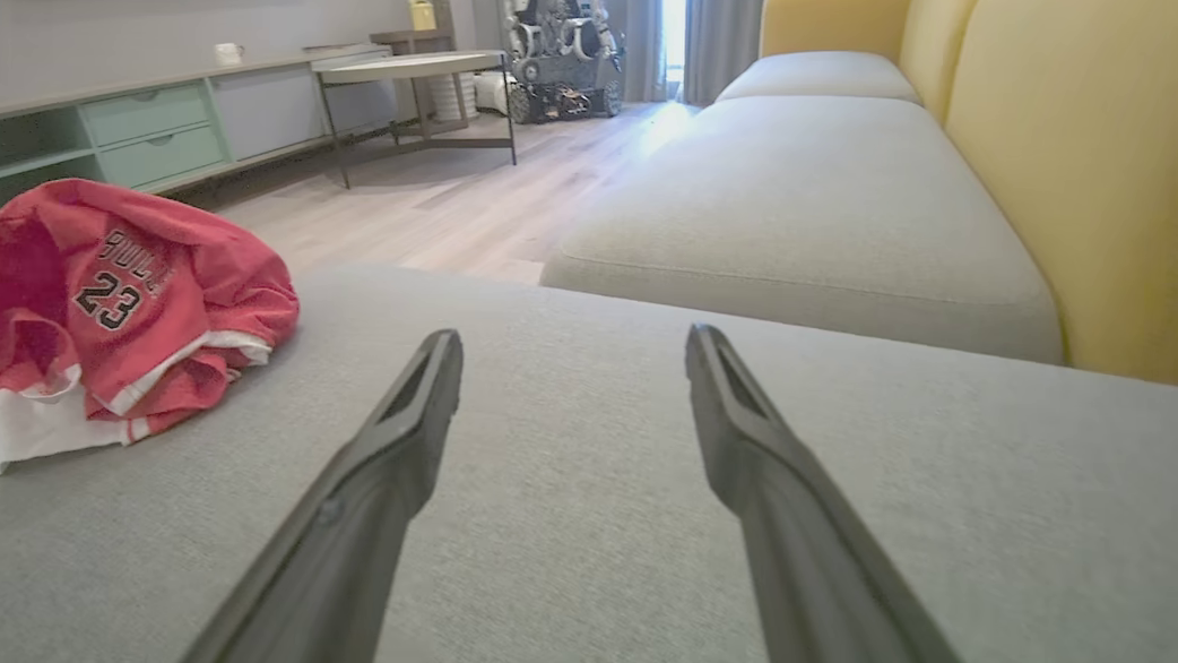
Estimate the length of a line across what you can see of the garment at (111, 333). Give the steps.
Physical span ≈ 17.1 cm
Opposite edges: (38, 187), (160, 430)
Span in the image = √((160 − 38)² + (430 − 187)²) = 272 px
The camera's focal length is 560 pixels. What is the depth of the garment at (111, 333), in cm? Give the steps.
Depth = focal length × physical span / span in the image = 560 × 17.1 / 272 = 35.2 cm
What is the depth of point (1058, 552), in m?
0.232
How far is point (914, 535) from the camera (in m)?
0.246
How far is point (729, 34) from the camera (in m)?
3.448
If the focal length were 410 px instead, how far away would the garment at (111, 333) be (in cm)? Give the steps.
Depth = focal length × physical span / span in the image = 410 × 17.1 / 272 = 25.8 cm
